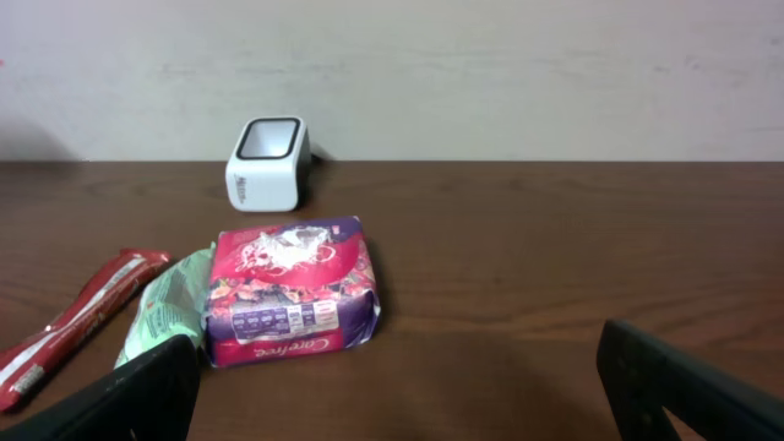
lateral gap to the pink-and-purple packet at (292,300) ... Left: 6.9 centimeters
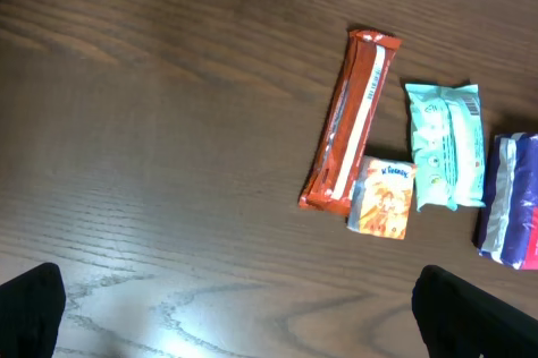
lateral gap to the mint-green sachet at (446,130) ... Right: 19.6 centimeters
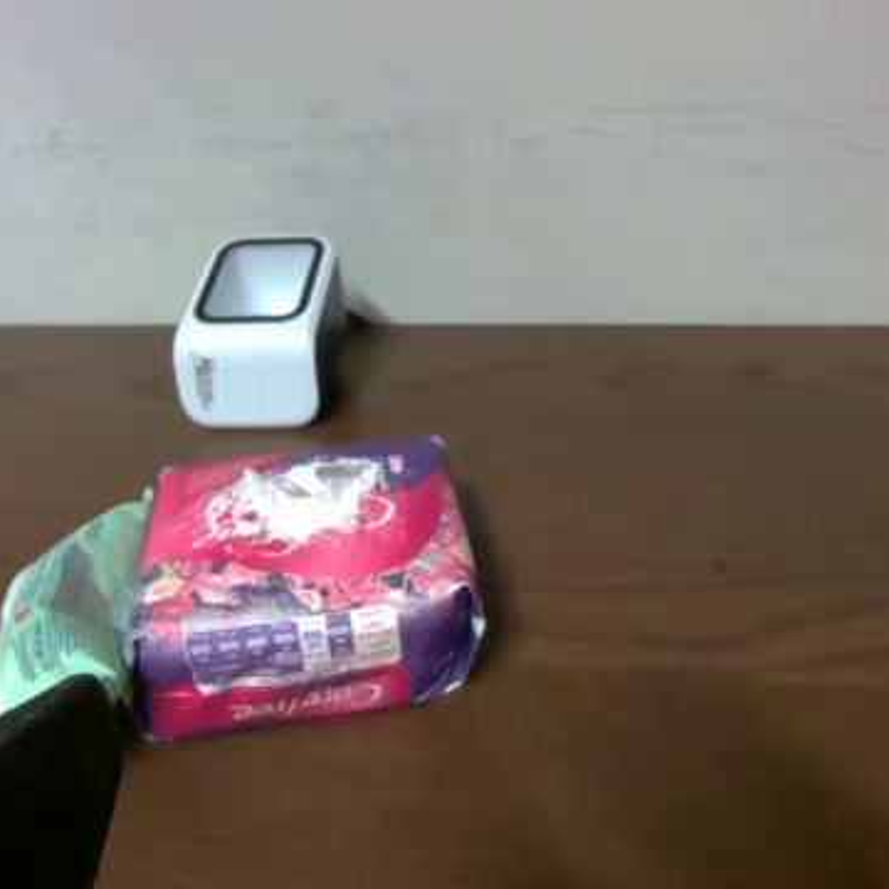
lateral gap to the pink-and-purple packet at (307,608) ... Left: 6.9 centimeters
